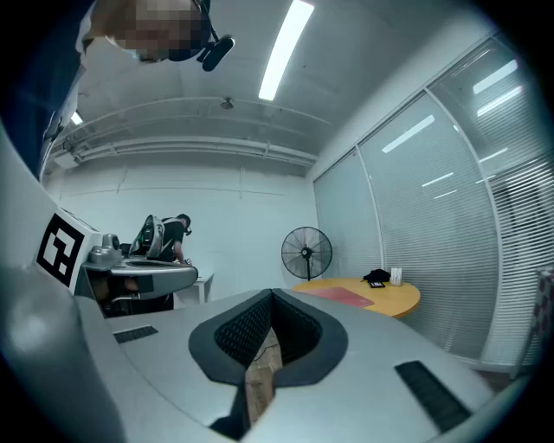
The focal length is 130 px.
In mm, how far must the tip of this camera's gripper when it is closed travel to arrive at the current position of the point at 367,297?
886

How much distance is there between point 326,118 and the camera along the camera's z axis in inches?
68.39

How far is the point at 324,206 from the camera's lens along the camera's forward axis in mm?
1999

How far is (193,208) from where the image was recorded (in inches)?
72.60

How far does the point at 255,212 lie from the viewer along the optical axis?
210.3 centimetres

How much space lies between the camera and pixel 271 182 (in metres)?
2.306

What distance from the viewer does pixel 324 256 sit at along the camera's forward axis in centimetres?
174.1

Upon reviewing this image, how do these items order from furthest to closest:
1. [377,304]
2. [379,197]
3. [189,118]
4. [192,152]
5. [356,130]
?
[192,152], [189,118], [356,130], [379,197], [377,304]

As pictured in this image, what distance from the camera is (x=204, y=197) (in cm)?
192.8

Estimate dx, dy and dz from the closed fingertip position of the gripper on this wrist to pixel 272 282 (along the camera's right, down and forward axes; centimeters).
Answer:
(-3.7, 81.0, 183.1)

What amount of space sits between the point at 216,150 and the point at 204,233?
131.1 cm

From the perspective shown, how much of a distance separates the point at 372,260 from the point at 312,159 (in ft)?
6.098

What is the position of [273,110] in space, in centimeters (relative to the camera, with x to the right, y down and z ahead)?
(-3.4, -203.6, 183.0)

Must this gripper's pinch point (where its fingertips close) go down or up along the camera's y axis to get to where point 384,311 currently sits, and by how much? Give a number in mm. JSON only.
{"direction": "down", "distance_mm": 347}

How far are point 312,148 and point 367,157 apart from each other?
124.7 centimetres

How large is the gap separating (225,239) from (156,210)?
126.1 cm

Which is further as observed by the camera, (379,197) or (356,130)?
(356,130)

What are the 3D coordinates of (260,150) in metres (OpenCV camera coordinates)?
(-0.240, -1.237, 1.914)

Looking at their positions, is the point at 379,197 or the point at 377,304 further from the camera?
the point at 379,197

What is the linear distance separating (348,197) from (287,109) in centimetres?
148.4

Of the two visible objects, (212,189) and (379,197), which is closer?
(379,197)

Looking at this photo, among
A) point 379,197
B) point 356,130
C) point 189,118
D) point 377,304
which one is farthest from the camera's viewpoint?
point 189,118

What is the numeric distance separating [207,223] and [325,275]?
2002mm

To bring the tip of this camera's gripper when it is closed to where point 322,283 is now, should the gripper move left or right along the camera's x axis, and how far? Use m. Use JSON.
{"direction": "right", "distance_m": 0.451}

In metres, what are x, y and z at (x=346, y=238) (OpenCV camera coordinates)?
(0.927, 0.148, 1.565)

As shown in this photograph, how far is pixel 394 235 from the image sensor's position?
97.7 cm

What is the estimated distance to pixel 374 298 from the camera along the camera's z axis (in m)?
0.607
